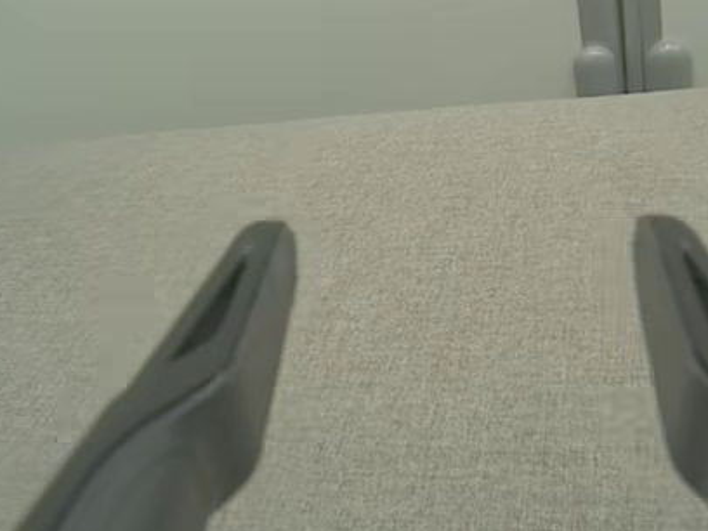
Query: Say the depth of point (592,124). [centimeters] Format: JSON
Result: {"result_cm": 41}
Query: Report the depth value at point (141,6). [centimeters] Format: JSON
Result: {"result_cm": 86}
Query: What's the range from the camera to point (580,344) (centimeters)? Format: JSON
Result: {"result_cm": 29}
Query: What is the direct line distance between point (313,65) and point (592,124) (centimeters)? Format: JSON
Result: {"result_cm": 49}
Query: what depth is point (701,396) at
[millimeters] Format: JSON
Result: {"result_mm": 82}
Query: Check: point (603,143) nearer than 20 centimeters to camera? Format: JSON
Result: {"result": false}
